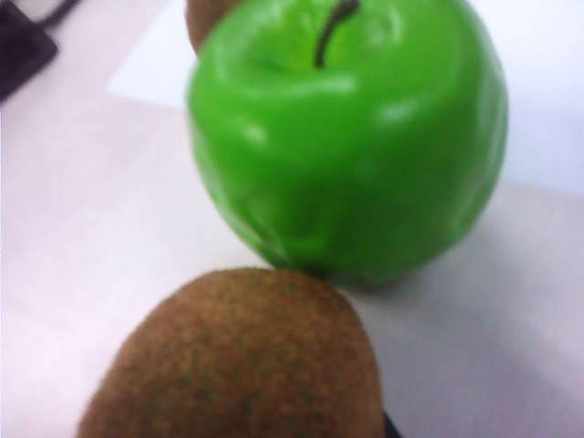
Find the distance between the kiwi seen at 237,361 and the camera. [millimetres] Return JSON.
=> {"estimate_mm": 68}
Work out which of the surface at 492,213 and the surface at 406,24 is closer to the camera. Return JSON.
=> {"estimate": "surface at 406,24"}
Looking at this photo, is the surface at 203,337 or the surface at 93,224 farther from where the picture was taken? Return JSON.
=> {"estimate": "surface at 93,224"}
